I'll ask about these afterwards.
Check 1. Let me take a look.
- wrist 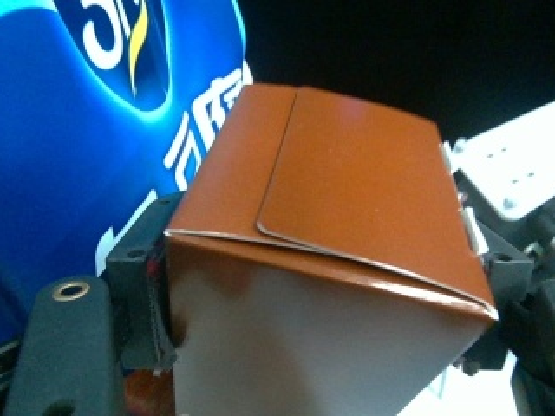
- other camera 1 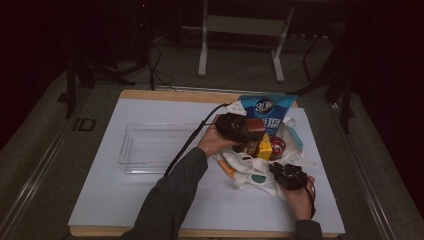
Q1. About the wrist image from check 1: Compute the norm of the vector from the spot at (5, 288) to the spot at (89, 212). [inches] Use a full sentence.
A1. A string stretched from the spot at (5, 288) to the spot at (89, 212) would measure 0.8 inches.

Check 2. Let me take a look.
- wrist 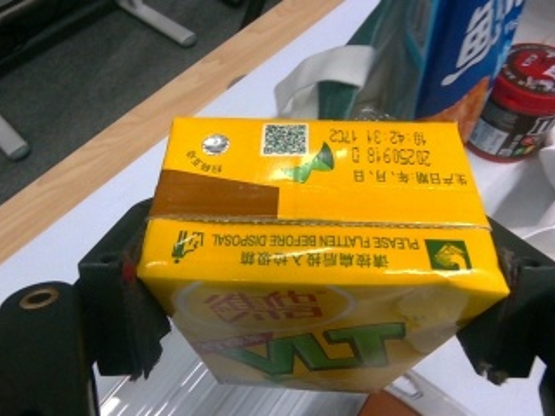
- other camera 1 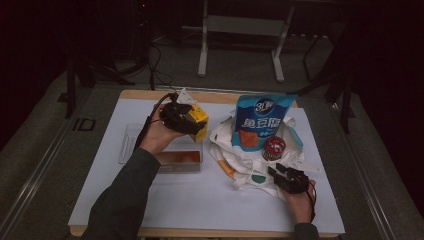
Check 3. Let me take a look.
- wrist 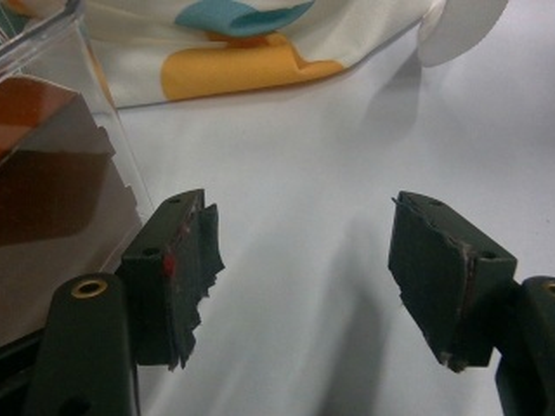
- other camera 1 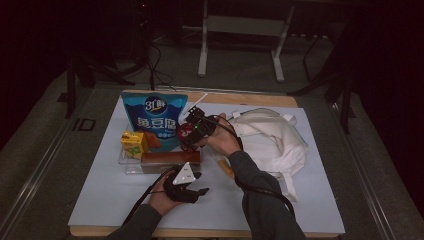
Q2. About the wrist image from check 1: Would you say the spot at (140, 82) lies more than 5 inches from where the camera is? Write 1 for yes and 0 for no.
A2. 0

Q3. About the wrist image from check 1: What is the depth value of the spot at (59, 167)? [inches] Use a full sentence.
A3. The picture puts the spot at (59, 167) at a depth of 2.8 inches.

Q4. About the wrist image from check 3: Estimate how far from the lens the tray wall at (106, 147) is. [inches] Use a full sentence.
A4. The range from the camera to the tray wall at (106, 147) is 3.6 inches.

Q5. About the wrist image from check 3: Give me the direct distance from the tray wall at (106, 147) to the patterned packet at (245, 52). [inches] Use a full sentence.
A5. The tray wall at (106, 147) and the patterned packet at (245, 52) sit about 3.7 inches from each other.

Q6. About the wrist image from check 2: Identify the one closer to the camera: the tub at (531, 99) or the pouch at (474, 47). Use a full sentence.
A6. Weighing the tub at (531, 99) against the pouch at (474, 47) for camera distance, the nearer is the pouch.

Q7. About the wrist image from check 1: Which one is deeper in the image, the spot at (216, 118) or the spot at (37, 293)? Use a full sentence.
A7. From the camera's viewpoint, the farther of the spot at (37, 293) and the spot at (216, 118) is the spot at (216, 118).

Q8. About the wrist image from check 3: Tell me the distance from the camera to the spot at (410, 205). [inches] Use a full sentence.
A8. The picture puts the spot at (410, 205) at a depth of 3.5 inches.

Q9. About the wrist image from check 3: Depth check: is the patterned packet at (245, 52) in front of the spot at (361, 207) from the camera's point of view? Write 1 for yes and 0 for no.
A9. 0

